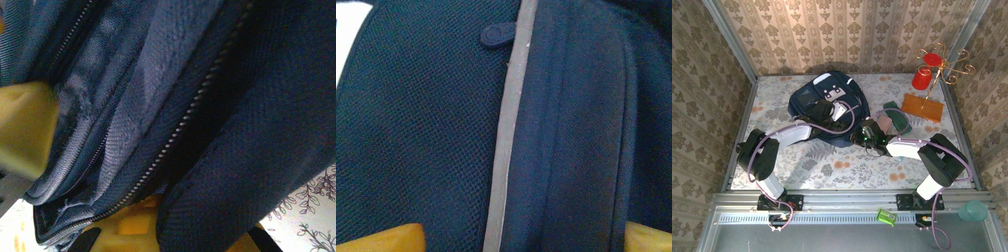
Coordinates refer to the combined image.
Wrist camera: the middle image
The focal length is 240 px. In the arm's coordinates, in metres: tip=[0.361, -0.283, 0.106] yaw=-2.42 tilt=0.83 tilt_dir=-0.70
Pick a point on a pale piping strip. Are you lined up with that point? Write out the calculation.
Pale piping strip: at (505, 153)
Spot straight below the gripper: (516, 234)
Error right in the picture ~ -0.003 m
Error up in the picture ~ 0.033 m
Picture right, in the arm's axes = (cos(yaw), sin(yaw)) = (cos(-2.42), sin(-2.42)) = (-0.751, -0.661)
Picture up, in the arm's axes = (-sin(yaw), cos(yaw)) = (0.661, -0.751)
Move = error right * picture right + error up * picture up = -0.003 * (-0.751, -0.661) + 0.033 * (0.661, -0.751) = (0.024, -0.023) m
Goal = tip + move = (0.361, -0.283) + (0.024, -0.023) = (0.385, -0.306) m
Length of the move = sqrt(0.024**2 + (-0.023)**2) = 0.033 m
Lined up (within 0.02 m)? 0.033 >= 0.02, so no
